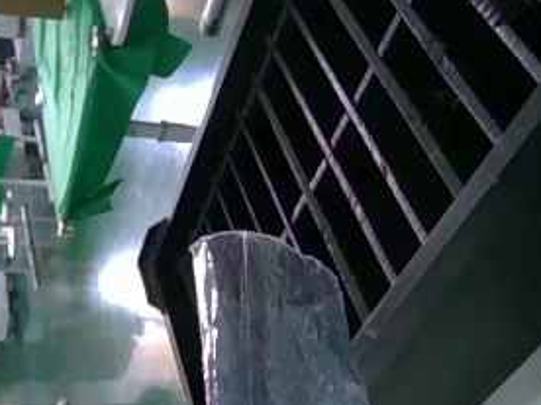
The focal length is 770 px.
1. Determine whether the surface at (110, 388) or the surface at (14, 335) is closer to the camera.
The surface at (110, 388).
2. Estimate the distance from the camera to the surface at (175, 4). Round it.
3.2 metres.
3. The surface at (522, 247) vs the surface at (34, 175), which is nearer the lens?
The surface at (522, 247).
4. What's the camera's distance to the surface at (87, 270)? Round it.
5.0 metres.
